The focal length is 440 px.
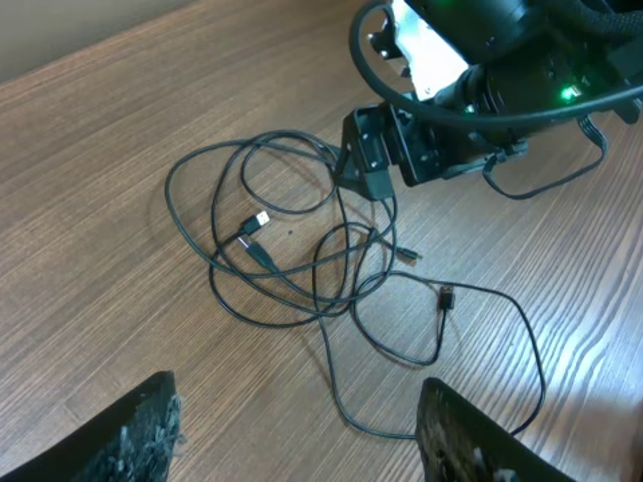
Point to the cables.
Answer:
(277, 261)

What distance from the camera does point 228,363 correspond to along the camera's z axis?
1.214 feet

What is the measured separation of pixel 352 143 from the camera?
0.321 m

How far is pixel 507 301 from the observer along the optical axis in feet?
1.624

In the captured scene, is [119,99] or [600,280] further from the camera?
[600,280]

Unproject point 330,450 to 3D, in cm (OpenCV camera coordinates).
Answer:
(0.7, 17.8, 36.8)

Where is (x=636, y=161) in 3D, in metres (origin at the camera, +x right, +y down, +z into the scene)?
(0.491, -0.124, 0.692)

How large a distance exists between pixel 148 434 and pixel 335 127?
0.479m

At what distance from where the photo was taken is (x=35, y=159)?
38.8cm

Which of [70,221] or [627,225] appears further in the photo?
[627,225]

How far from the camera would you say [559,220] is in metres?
0.579

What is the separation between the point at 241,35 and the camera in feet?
1.760

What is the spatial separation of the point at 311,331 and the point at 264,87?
0.958 ft

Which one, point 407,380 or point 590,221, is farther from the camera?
point 590,221

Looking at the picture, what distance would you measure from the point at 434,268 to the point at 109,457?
0.448 meters

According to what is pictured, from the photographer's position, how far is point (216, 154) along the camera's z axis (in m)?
0.453

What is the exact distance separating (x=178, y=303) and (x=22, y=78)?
279 mm

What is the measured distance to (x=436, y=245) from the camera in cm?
49.5
